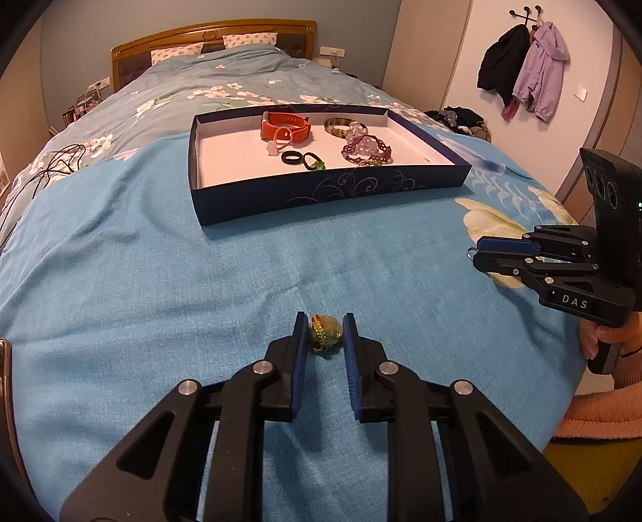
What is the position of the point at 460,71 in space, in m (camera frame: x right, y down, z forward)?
(1.074, -1.473, 1.297)

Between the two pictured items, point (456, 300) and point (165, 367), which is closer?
point (165, 367)

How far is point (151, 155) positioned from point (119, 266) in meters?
0.169

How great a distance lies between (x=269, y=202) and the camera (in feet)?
0.583

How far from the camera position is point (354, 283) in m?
0.153

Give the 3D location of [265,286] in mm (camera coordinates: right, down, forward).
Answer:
(-34, 16, 142)

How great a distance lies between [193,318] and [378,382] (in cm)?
10.1

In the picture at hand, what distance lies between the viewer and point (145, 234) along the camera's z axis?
0.491 ft

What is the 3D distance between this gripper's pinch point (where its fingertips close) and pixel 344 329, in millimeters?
19

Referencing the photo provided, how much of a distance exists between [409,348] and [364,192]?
13.7cm

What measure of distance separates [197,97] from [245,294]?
63.6 centimetres

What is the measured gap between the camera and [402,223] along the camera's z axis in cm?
19.9

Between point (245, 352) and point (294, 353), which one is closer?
point (294, 353)

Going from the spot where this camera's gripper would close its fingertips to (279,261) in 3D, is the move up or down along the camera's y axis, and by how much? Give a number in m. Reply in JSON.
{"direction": "up", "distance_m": 0.033}

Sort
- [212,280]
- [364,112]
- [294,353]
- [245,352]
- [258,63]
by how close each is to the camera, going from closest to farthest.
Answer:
[294,353], [245,352], [212,280], [364,112], [258,63]

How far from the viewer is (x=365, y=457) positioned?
0.086m

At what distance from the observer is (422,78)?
1667 millimetres

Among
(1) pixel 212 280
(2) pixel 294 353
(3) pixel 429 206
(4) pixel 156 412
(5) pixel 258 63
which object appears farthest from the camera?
(5) pixel 258 63

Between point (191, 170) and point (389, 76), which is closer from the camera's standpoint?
point (191, 170)

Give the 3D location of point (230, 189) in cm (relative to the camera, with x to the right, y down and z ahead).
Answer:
(-6.3, -4.6, 15.3)

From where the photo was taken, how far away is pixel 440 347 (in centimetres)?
13.0

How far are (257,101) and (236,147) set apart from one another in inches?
15.98

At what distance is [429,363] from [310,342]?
0.228 ft

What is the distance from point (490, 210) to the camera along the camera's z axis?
244 mm

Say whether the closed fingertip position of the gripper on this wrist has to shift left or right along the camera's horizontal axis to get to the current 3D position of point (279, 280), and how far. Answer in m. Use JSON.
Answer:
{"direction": "left", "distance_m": 0.027}

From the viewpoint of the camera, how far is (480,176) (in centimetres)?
30.9

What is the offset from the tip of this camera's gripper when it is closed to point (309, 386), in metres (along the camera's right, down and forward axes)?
(-0.007, 0.027, -0.023)
